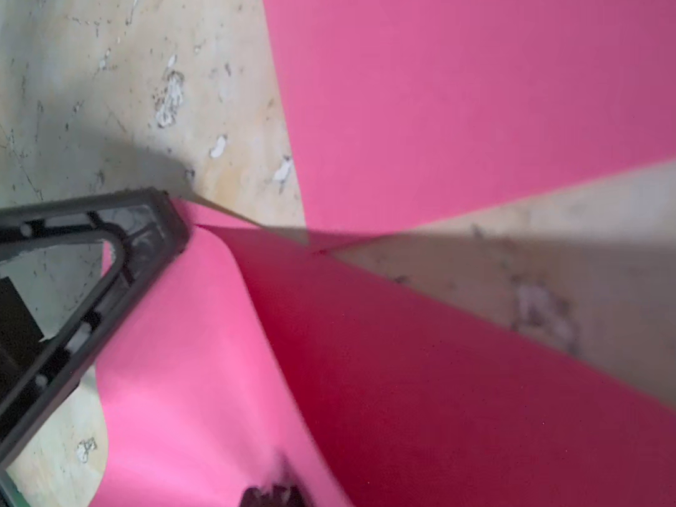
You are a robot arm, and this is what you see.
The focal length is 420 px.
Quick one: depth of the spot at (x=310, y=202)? Approx. 7.9 cm
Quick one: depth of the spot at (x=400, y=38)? Approx. 6.7 cm
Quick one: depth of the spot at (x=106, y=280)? Approx. 8.8 cm
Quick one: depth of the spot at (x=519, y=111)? Approx. 6.0 cm
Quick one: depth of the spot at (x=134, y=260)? Approx. 9.1 cm
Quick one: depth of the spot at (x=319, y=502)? Approx. 7.7 cm
